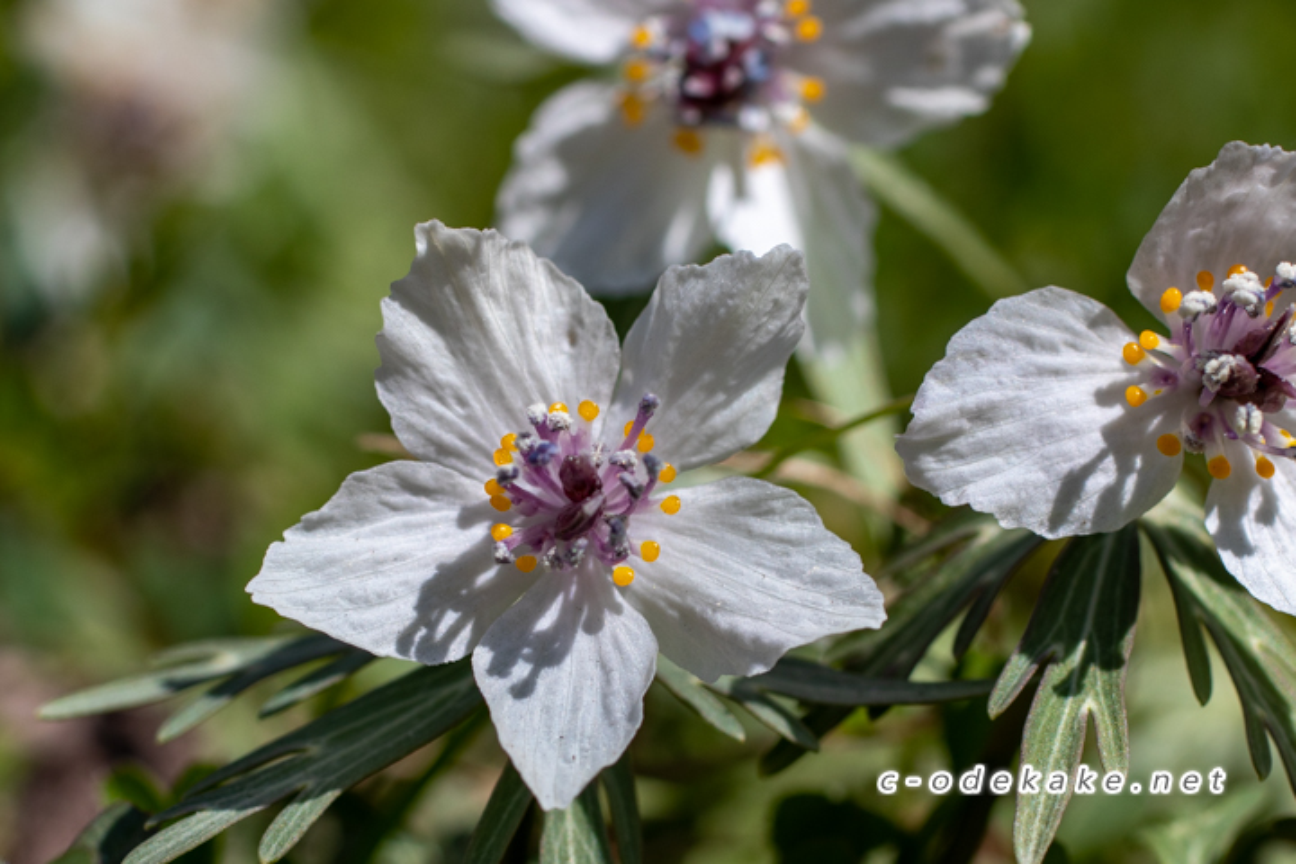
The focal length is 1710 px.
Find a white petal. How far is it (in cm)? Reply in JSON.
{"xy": [1041, 422], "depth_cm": 5.2}
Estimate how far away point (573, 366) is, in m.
0.06
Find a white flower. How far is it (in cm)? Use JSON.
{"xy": [573, 497], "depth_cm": 5.4}
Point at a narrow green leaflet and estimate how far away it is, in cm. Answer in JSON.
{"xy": [195, 674], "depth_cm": 5.7}
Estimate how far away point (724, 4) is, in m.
0.07
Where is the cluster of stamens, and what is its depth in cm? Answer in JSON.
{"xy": [576, 492], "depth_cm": 5.4}
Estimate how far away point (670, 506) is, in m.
0.05
